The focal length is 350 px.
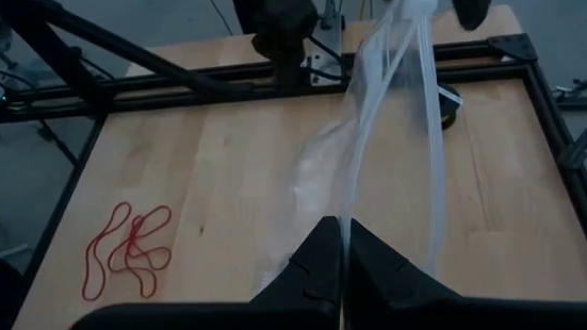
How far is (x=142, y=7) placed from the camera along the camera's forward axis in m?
2.349

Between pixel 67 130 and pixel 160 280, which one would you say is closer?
pixel 160 280

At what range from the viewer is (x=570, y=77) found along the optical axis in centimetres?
141.6

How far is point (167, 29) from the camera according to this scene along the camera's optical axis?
2150mm

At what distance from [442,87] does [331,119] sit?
0.171 metres

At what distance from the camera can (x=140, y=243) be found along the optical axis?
49.5 cm

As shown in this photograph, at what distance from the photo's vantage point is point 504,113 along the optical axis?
50.1cm

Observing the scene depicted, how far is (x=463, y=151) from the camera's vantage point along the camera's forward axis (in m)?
0.478

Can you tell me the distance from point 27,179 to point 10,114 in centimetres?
116.2

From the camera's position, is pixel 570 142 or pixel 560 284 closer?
pixel 560 284

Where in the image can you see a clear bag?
(387,109)

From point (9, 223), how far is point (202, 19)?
4.795 ft

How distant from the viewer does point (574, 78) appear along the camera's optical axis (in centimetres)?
140.9

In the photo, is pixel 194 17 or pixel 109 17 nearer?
pixel 194 17

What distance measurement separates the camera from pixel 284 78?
0.575m

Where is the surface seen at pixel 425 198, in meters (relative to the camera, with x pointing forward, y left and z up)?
(0.443, -0.172, -0.044)

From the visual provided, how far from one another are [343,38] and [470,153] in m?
0.321

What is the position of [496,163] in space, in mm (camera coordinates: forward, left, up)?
(459, -277, 2)
